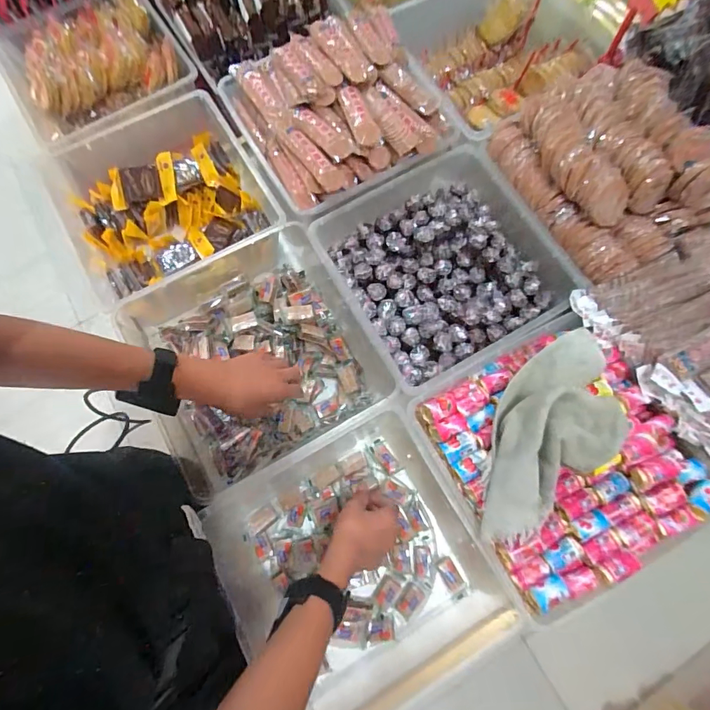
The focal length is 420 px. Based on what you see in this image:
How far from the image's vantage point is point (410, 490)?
1.989ft

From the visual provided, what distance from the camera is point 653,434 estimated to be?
19.16 inches

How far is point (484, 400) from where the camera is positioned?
1.718 ft

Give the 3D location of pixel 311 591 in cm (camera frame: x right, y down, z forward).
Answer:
(-4.3, 23.5, 41.3)

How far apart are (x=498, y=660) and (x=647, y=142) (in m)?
1.16

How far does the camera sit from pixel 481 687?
1.05 meters

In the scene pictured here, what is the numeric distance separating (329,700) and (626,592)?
41.17 inches

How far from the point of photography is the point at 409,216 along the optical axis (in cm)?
65.6

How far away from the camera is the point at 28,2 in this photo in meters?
0.73

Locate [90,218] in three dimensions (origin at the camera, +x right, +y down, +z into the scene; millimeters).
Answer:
(-429, -221, 675)

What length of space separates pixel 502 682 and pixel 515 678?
0.03 meters

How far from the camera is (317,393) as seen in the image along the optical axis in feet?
2.15

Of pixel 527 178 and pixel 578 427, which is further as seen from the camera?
pixel 527 178

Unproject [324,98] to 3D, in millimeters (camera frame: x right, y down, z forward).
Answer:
(-45, -376, 612)

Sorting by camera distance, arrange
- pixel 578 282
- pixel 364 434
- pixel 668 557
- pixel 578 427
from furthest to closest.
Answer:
pixel 668 557 → pixel 364 434 → pixel 578 282 → pixel 578 427

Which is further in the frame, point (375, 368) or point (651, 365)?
point (375, 368)

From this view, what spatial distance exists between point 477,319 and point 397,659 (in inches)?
18.20

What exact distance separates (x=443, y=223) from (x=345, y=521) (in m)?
0.45

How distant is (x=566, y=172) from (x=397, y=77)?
0.29 meters

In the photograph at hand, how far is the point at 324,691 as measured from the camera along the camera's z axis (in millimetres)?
522

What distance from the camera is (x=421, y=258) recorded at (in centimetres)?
65.4

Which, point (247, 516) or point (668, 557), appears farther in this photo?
point (668, 557)

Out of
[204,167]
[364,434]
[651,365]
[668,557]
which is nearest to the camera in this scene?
[651,365]
